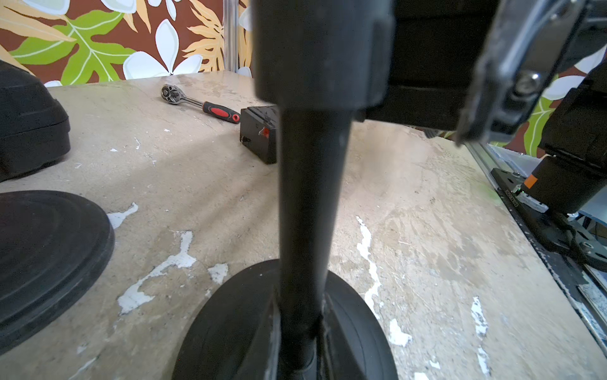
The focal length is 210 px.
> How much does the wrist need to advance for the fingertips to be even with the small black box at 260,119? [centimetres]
20.9
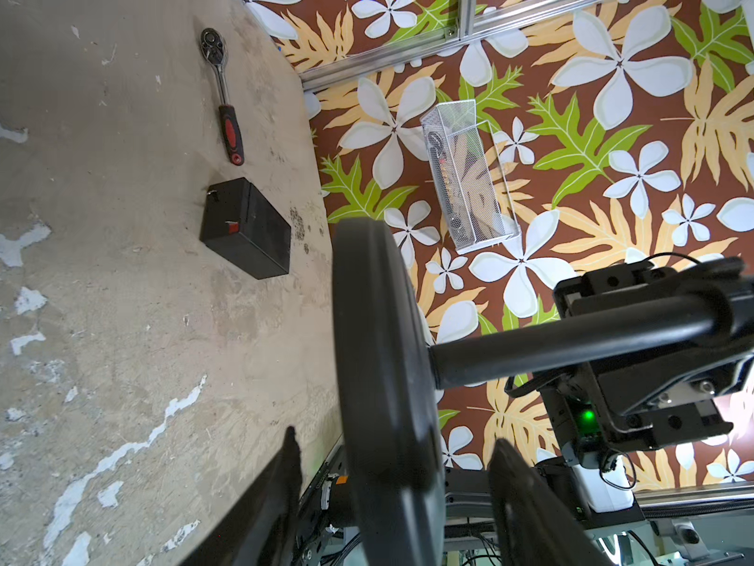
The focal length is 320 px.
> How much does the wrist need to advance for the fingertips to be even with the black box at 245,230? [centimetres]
25.5
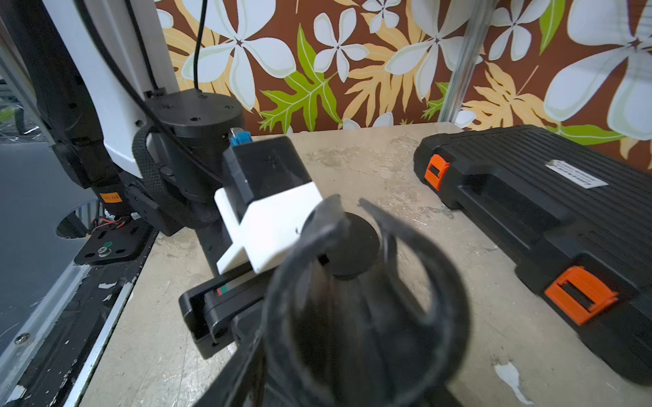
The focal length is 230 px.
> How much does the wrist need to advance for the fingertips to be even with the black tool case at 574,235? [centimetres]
14.1
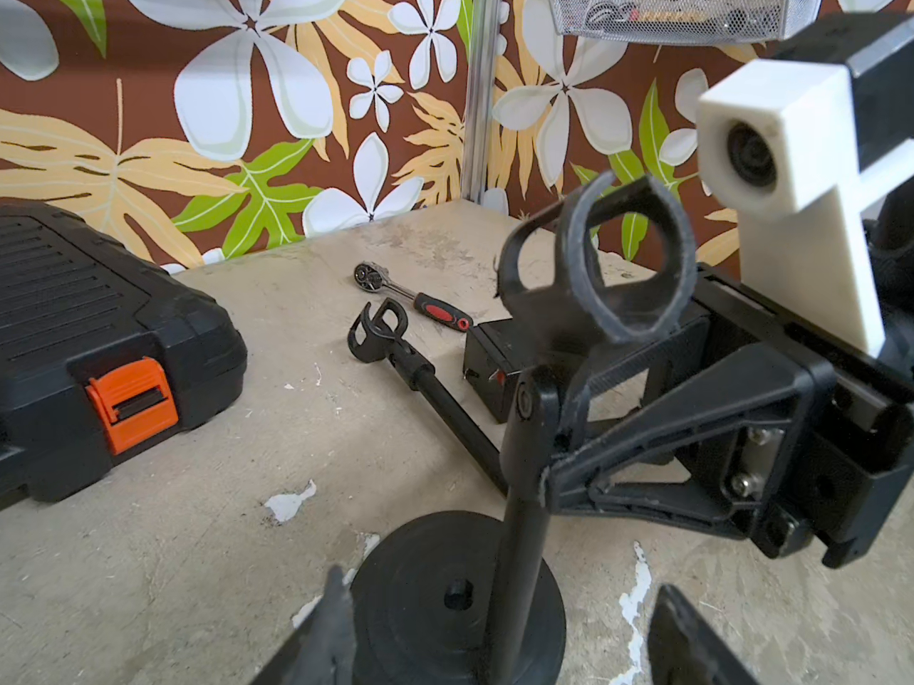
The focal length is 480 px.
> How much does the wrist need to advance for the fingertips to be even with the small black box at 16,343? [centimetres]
17.1
